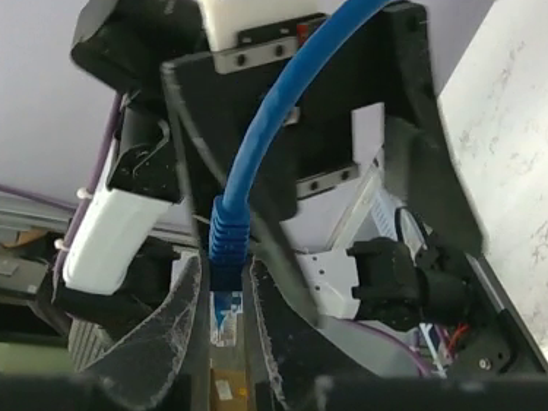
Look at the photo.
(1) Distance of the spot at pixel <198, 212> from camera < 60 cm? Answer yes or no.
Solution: yes
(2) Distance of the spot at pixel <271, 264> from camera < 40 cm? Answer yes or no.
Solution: yes
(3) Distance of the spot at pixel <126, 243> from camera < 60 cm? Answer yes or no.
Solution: yes
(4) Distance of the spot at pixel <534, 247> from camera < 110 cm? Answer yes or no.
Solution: yes
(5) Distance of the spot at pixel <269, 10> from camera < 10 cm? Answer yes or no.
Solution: no
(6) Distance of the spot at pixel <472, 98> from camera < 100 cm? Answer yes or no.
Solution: yes
